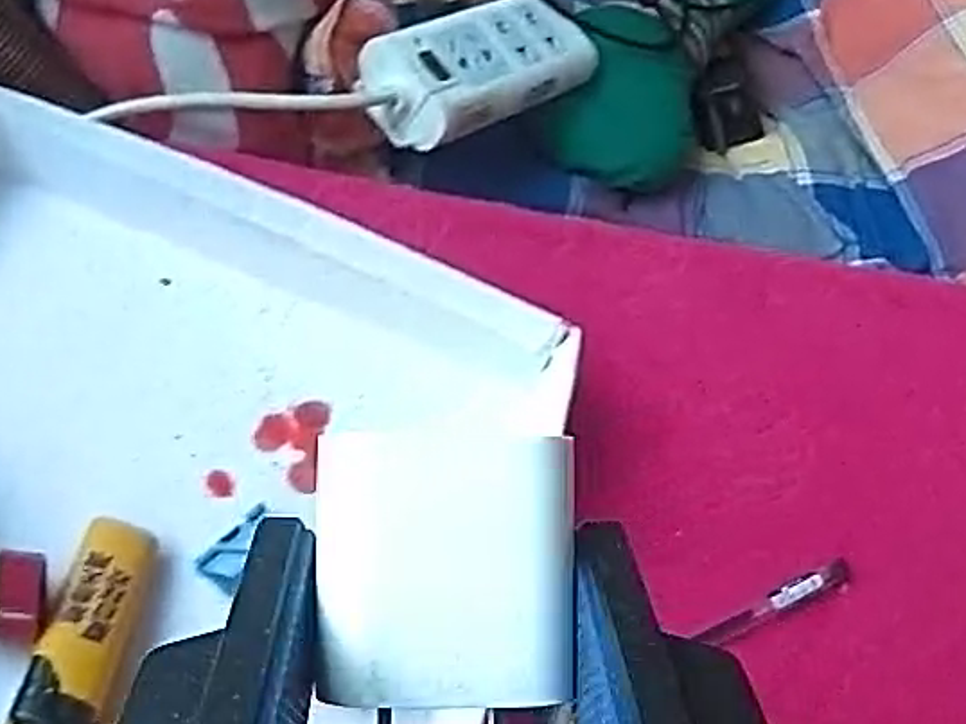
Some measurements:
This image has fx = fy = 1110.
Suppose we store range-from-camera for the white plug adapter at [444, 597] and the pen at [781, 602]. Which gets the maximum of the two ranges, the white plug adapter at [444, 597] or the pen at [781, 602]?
the pen
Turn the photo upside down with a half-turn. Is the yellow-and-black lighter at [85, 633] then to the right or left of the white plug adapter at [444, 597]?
right
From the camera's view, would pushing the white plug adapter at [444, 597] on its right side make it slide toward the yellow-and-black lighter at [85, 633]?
yes
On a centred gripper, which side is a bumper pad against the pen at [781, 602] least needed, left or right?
left
